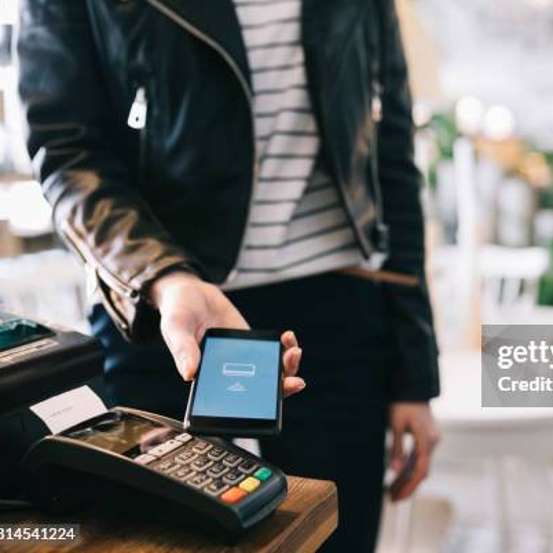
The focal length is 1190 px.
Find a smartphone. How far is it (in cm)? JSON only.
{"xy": [237, 384], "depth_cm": 85.0}
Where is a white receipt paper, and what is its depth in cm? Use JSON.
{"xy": [69, 409], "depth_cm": 85.0}
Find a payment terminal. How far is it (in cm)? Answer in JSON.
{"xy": [161, 471], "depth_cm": 78.1}
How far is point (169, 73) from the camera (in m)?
1.074
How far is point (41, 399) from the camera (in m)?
0.833
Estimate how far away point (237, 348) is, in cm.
87.4
